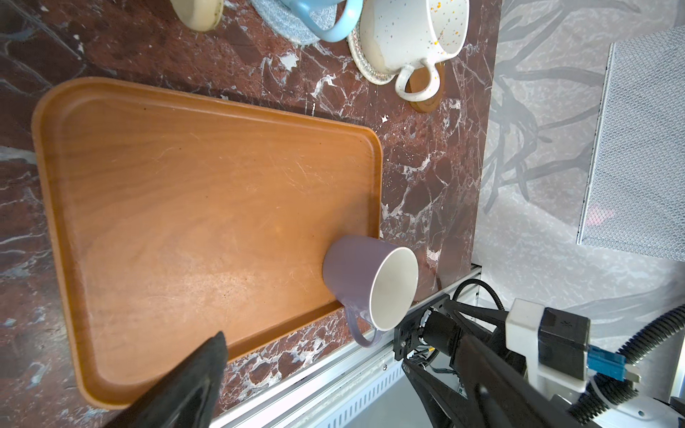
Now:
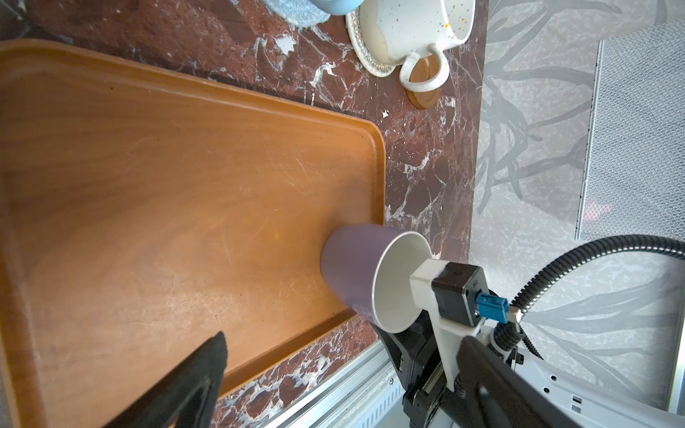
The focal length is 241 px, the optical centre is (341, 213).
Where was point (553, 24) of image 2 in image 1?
[569, 23]
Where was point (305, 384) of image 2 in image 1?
[302, 361]
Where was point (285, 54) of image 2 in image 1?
[288, 70]
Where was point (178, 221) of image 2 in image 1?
[195, 216]
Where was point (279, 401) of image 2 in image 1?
[278, 373]
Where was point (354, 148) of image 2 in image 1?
[352, 152]
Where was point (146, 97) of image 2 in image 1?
[171, 115]
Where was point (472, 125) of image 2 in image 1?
[479, 126]
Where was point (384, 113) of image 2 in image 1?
[384, 118]
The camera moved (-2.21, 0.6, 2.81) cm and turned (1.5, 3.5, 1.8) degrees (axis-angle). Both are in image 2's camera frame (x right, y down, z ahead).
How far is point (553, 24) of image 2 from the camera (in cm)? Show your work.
Same point in image 1: (569, 23)
Lens distortion: small, but non-square pixels can throw off triangulation
Depth by eye ≈ 55.5 cm
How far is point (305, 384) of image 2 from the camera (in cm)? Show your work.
Same point in image 1: (302, 361)
Lens distortion: small, but non-square pixels can throw off triangulation
Depth by eye ≈ 27.0 cm
